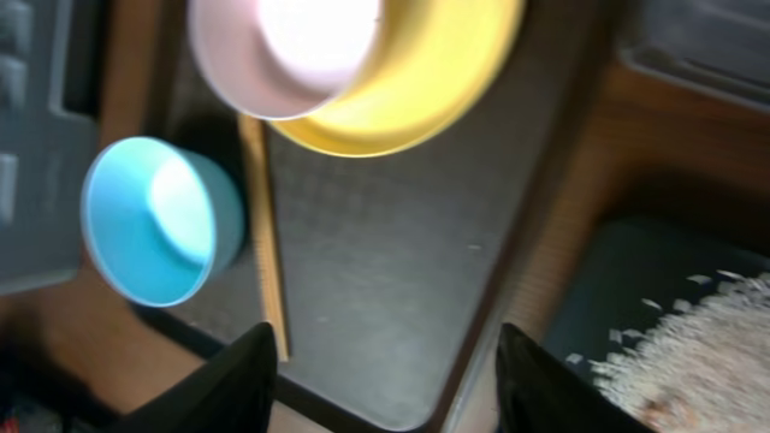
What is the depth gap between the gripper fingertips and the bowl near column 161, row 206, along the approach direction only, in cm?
The bowl near column 161, row 206: 22.3 cm.
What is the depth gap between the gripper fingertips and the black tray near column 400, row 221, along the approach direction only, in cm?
The black tray near column 400, row 221: 16.2 cm.
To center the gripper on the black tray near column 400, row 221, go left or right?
Right, that's it.
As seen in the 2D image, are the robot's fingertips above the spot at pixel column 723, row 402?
Yes.
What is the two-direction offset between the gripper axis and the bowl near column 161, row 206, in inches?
Aligning the claw with the bowl near column 161, row 206 in the gripper's frame takes 7.3 in to the left and 2.2 in down.
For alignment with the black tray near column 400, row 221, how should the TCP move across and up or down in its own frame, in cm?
Move the gripper 1.1 cm to the right and 4.1 cm down.
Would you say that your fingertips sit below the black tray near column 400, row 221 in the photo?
Yes.
